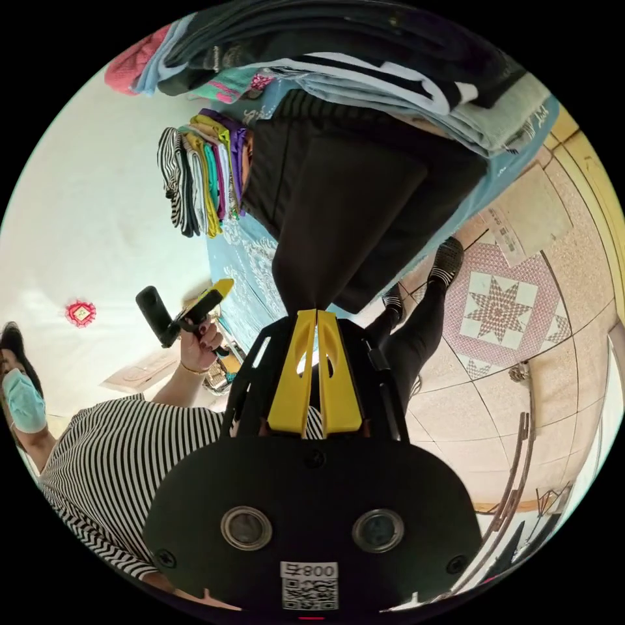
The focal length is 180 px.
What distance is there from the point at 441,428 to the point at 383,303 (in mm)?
1254

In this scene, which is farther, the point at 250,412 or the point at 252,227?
the point at 252,227

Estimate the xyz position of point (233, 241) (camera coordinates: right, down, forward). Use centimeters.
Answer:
(-44.2, -41.5, 88.9)

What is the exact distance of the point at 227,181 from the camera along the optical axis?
0.469m

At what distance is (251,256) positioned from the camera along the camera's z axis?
0.807 metres

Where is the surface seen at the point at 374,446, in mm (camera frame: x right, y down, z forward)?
(19, 40, 47)

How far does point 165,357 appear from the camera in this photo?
2360 mm

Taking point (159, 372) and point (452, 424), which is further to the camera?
point (159, 372)

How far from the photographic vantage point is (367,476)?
1.55 inches

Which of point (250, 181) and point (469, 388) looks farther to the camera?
point (469, 388)

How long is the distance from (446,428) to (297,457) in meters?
1.813

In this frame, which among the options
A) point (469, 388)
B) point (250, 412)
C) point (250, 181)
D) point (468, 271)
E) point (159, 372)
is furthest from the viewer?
point (159, 372)

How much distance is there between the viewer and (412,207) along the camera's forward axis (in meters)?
0.180

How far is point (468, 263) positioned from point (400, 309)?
1.476 ft

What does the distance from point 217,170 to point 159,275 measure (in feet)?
4.091

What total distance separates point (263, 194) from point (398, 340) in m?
0.498

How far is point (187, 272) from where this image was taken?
4.559 feet

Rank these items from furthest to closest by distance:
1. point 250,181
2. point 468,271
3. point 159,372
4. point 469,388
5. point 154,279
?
point 159,372 > point 154,279 > point 469,388 > point 468,271 > point 250,181

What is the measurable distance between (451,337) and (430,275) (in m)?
0.410

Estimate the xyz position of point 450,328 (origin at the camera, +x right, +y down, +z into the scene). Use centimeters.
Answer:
(76.7, 6.2, 86.2)

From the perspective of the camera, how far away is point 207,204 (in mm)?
480

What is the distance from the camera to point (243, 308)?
4.246 ft

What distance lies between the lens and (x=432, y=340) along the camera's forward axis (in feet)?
1.569
